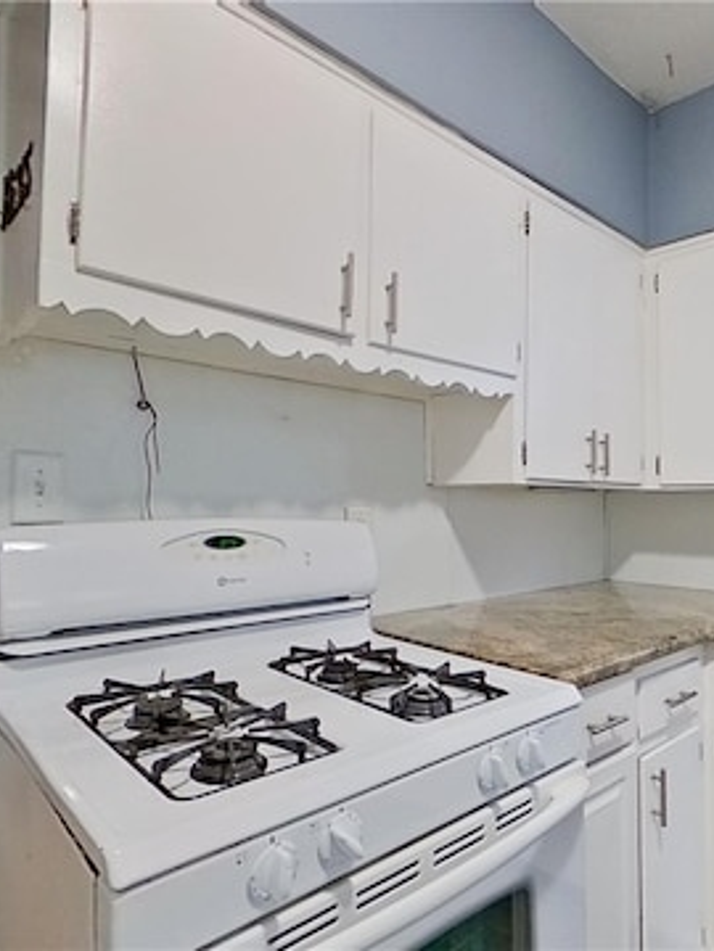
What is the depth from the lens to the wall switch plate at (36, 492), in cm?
126.3
